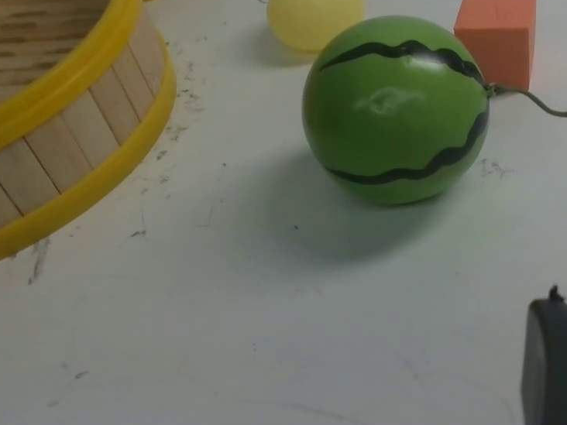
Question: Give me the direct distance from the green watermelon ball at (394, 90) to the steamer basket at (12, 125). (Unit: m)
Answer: Around 0.163 m.

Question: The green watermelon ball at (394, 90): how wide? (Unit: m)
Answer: The green watermelon ball at (394, 90): about 0.073 m.

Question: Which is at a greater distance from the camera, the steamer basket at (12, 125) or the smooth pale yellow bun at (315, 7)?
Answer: I think the smooth pale yellow bun.

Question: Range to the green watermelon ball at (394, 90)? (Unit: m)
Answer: About 0.255 m.

